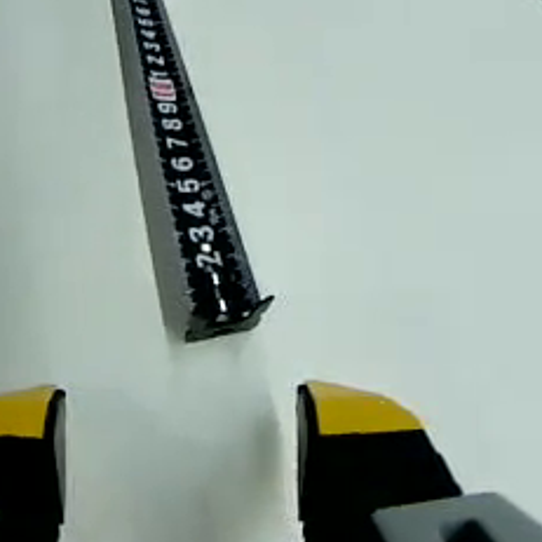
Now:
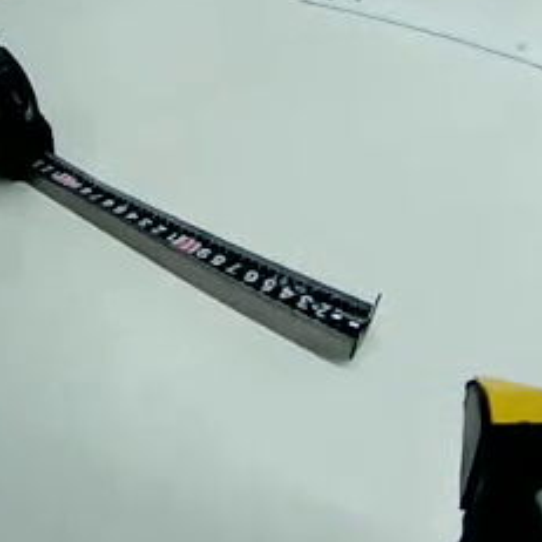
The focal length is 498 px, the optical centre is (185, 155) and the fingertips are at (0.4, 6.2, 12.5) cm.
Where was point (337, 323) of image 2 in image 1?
[204, 288]
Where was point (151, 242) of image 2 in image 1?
[136, 66]
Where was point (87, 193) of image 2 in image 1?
out of view
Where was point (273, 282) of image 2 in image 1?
[195, 186]
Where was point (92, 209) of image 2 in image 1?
[124, 7]
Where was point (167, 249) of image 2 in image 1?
[141, 79]
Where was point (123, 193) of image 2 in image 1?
[166, 16]
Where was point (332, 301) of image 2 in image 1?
[227, 258]
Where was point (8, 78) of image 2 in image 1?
out of view
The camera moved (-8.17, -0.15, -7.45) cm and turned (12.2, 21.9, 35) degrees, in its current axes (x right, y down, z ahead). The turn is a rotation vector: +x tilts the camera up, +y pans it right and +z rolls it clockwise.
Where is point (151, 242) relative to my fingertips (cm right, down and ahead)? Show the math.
In image 1: (136, 66)
Lens distortion: small
With the camera's turn undone = (136, 66) rotated by (-12.2, -21.9, -35) degrees = (-77, 275)
Disparity in x = -77 - 151 = -228 px
Pixels from centre = -77 - 185 = -262 px
Depth = (focal length * move right - pixels from centre * move ahead) / disparity = (498 * (-8.17) - (-262) * (-7.45)) / (-228) = (-4068.66 - 1951.9) / (-228) = -6020.56 / (-228) = 26.4 cm
Right of the camera = (x - centre x) * depth / focal length = (151 - 185) * 26.4 / 498 = -1.8 cm
Down from the camera = (y - centre y) * depth / focal length = (242 - 155) * 26.4 / 498 = 4.6 cm
Offset = (right, down, depth) - fingertips = (-1.8, 4.6, 26.4) - (0.4, 6.2, 12.5) = (-2.2, -1.6, 13.9) cm
Would closing now pinch that exact spot? no
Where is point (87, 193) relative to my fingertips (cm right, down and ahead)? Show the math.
In image 1: out of view, so can't triangulate
Estimated depth ~ 29.8 cm
Right of the camera = (x - centre x) * depth / focal length = (87 - 185) * 29.8 / 498 = -5.9 cm
Down from the camera = (y - centre y) * depth / focal length = (193 - 155) * 29.8 / 498 = 2.3 cm
Offset = (right, down, depth) - fingertips = (-5.9, 2.3, 29.8) - (0.4, 6.2, 12.5) = (-6.3, -3.9, 17.3) cm
Would closing now pinch that exact spot? no
